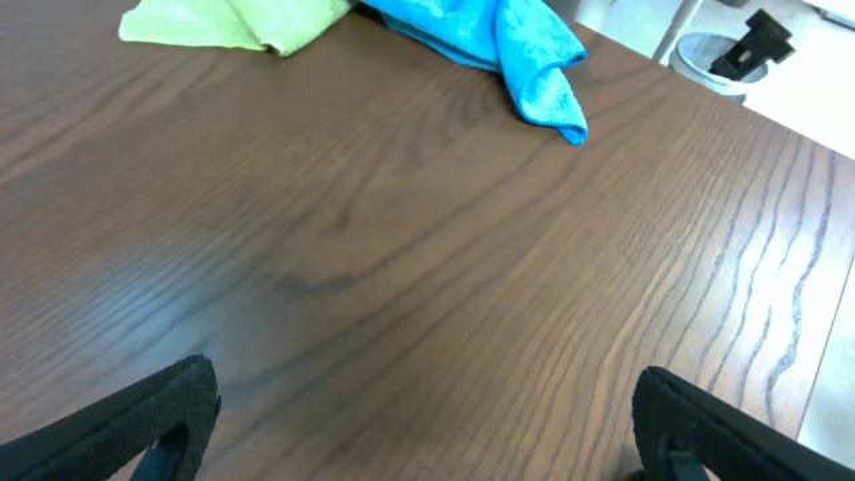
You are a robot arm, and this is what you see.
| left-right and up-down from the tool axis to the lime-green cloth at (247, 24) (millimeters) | left by 152, up by 85 |
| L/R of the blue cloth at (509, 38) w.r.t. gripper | right |
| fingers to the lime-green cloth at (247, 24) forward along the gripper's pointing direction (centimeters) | 33.6 |
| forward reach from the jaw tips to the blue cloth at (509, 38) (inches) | 12.2 |
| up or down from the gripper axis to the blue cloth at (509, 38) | up |
